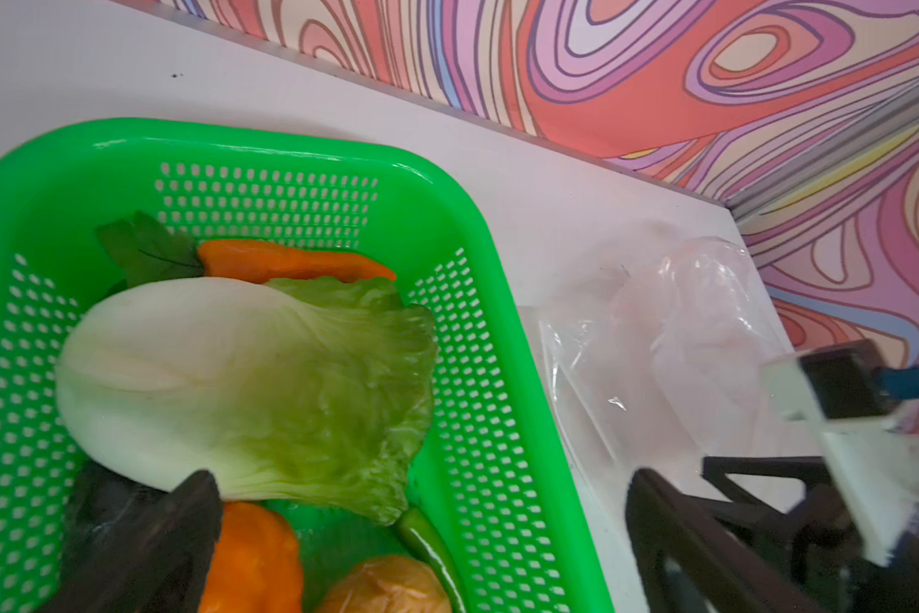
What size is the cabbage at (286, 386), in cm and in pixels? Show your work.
Physical size ≈ 17.1 cm
Opposite edges: (63, 352), (432, 409)
Size in the image = √((432 − 63)² + (409 − 352)²) = 373 px
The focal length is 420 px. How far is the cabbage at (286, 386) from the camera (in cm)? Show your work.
Depth = focal length × physical size / size in the image = 420 × 17.1 / 373 = 19.3 cm
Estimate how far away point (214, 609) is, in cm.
16.5
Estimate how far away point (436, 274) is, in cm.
31.5
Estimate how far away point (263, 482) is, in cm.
19.9
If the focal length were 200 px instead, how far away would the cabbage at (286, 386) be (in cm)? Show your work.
Depth = focal length × physical size / size in the image = 200 × 17.1 / 373 = 9.2 cm
